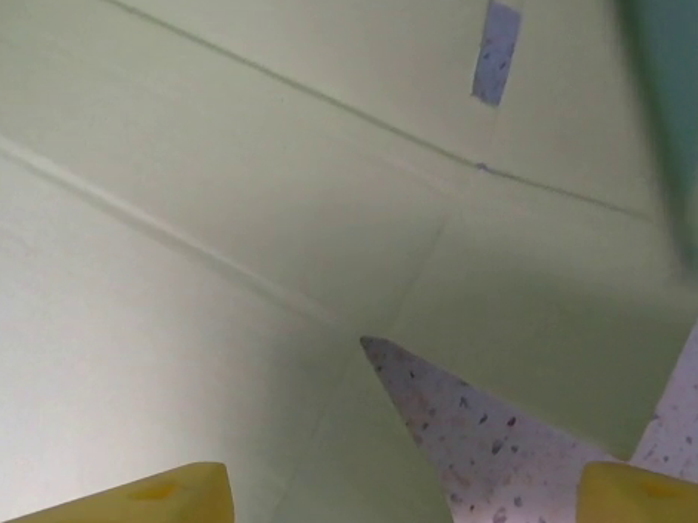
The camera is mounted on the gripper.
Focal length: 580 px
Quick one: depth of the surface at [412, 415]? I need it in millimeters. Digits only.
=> 139
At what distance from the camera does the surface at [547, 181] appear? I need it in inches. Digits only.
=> 5.3
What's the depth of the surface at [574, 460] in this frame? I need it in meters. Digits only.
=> 0.131
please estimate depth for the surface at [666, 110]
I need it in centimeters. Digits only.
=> 12.1
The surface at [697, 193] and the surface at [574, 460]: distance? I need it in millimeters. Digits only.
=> 67
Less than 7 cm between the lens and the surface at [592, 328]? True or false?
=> False.
